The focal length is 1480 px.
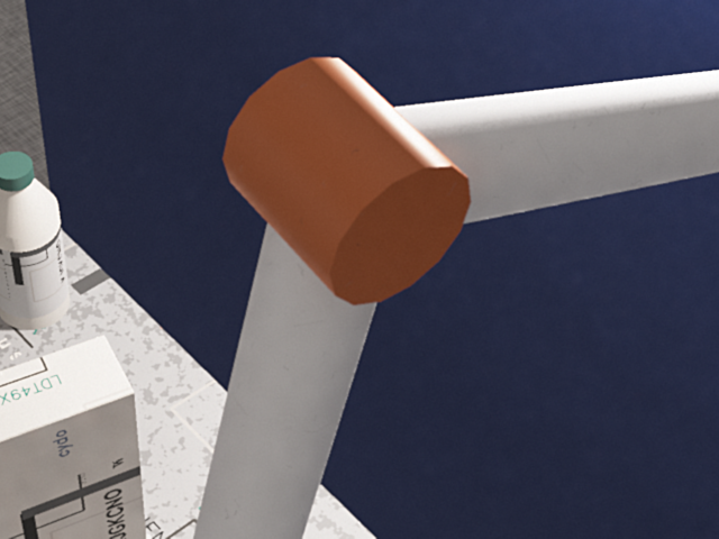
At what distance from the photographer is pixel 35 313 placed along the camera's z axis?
1.19 meters

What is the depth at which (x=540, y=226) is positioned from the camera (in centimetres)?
118.5

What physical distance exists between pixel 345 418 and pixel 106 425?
2.316 feet

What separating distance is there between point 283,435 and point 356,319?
0.06 m

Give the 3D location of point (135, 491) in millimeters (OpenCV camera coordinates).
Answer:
(-152, 150, 1002)

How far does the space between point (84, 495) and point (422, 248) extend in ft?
1.91

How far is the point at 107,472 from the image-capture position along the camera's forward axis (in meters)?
0.97

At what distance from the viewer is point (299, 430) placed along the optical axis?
0.50 m

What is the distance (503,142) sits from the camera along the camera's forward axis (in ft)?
1.57

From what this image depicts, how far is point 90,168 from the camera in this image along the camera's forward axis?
182.8cm

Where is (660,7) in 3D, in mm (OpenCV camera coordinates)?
(197, -172, 973)

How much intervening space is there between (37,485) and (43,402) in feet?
0.21

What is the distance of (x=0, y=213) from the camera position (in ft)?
3.65

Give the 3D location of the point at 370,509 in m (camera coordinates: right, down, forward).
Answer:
(0.012, 0.273, 1.686)

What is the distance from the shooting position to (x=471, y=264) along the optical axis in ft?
4.22

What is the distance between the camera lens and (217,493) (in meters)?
0.54

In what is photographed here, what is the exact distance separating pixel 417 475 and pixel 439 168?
3.789 feet
